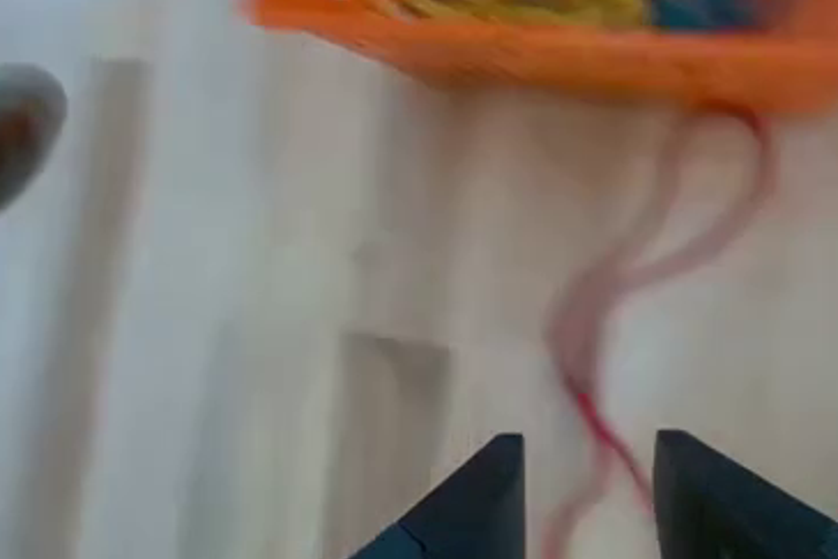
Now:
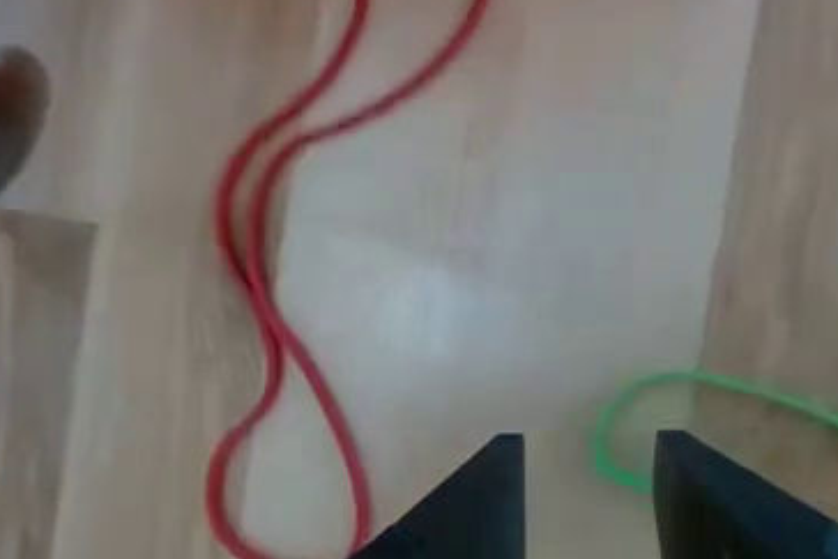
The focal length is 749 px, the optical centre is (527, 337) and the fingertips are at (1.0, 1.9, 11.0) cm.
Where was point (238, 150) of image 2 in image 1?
[568, 291]
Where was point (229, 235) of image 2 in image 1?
[562, 359]
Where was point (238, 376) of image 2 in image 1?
[570, 468]
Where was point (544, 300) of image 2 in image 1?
[822, 408]
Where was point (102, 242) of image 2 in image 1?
[459, 365]
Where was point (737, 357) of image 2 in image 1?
out of view
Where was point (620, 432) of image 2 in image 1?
out of view
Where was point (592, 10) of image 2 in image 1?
out of view
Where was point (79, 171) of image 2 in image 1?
[442, 311]
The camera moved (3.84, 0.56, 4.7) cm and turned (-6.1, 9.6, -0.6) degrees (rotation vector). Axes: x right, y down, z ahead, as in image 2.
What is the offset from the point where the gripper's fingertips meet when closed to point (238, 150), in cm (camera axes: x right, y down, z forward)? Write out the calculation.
Match in image 1: (568, 291)
Lens distortion: small
Corrected for the turn = (568, 291) rotated by (6.1, -9.6, 0.6) degrees = (443, 209)
Disparity in x = 443 - 238 = 205 px
Pixels from centre = 443 - 527 = -84 px
Depth = (focal length × move right - pixels from centre × move ahead) / disparity = (749 × 3.84 - (-84) × 4.7) / 205 = (2876.16 - (-394.8)) / 205 = 3270.96 / 205 = 16.0 cm
Right of the camera = (x - centre x) × depth / focal length = (238 - 527) × 16.0 / 749 = -6.2 cm
Down from the camera = (y - centre y) × depth / focal length = (150 - 337) × 16.0 / 749 = -4.0 cm
Offset = (right, down, depth) - fingertips = (-6.2, -4.0, 16.0) - (1.0, 1.9, 11.0) = (-7.2, -5.9, 5.0) cm
Would the fingertips close on that exact spot? no
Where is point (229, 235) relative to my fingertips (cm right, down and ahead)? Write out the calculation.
Match in image 1: (562, 359)
Lens distortion: small
Corrected for the turn = (562, 359) rotated by (6.1, -9.6, 0.6) degrees = (436, 279)
Disparity in x = 436 - 229 = 207 px
Pixels from centre = 436 - 527 = -91 px
Depth = (focal length × move right - pixels from centre × move ahead) / disparity = (749 × 3.84 - (-91) × 4.7) / 207 = (2876.16 - (-427.7)) / 207 = 3303.86 / 207 = 16.0 cm
Right of the camera = (x - centre x) × depth / focal length = (229 - 527) × 16.0 / 749 = -6.4 cm
Down from the camera = (y - centre y) × depth / focal length = (235 - 337) × 16.0 / 749 = -2.2 cm
Offset = (right, down, depth) - fingertips = (-6.4, -2.2, 16.0) - (1.0, 1.9, 11.0) = (-7.4, -4.1, 5.0) cm
Would the fingertips close on that exact spot? no
